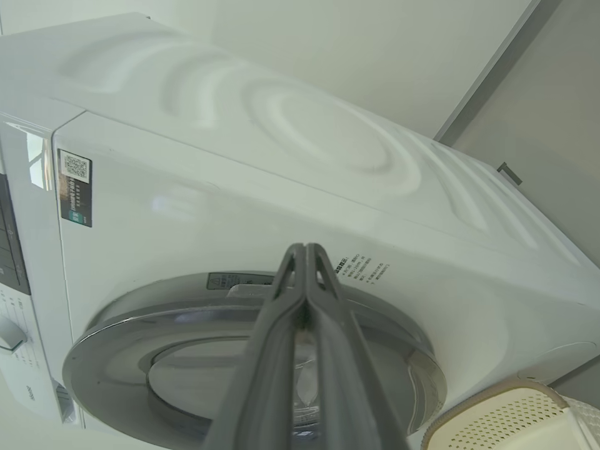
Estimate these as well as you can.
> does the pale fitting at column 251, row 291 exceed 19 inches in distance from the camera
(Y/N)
N
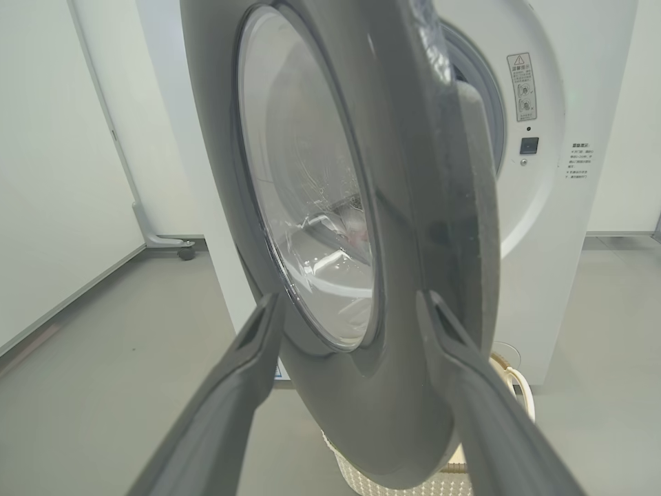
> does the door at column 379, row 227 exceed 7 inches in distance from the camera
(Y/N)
N
